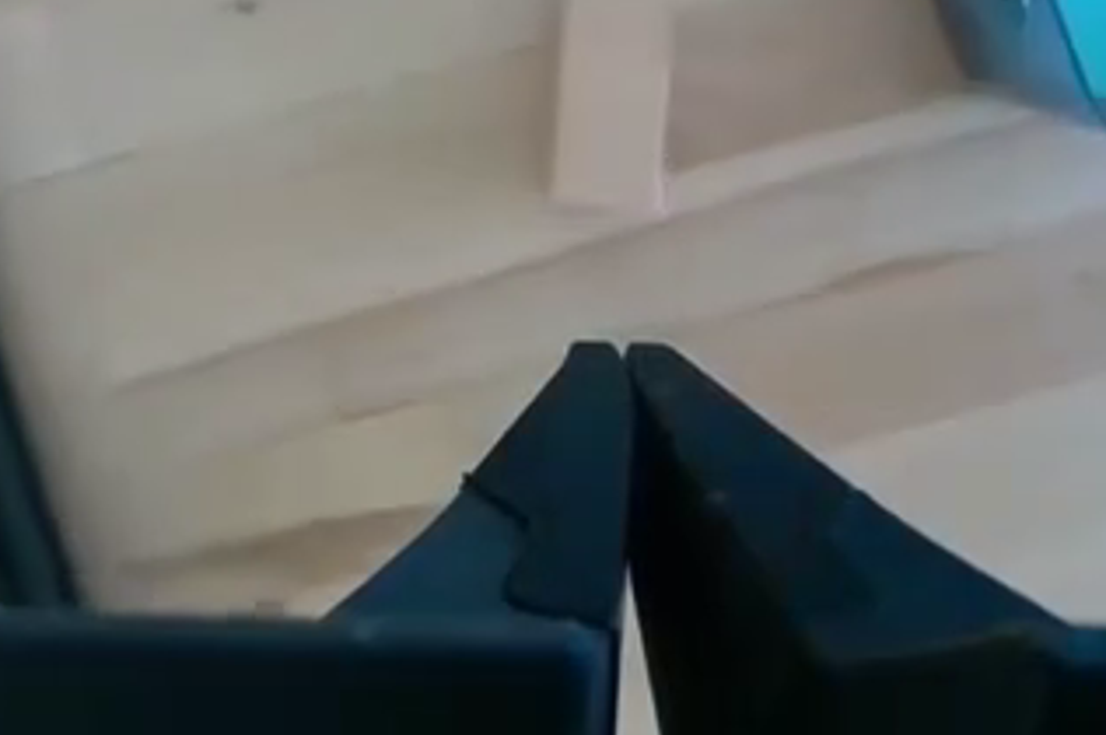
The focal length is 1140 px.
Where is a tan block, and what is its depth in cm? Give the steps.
Position in the image: (610, 92)
Endpoints: (554, 95), (670, 100)
Span in pixels = sqrt((670 - 554)^2 + (100 - 95)^2) = 116 px
Physical span ≈ 3.4 cm
Distance from the camera = focal length * physical span / span in pixels = 1140 * 3.4 / 116 = 33.4 cm
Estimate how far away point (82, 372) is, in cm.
33.9
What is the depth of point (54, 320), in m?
0.34
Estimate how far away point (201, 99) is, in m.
0.33
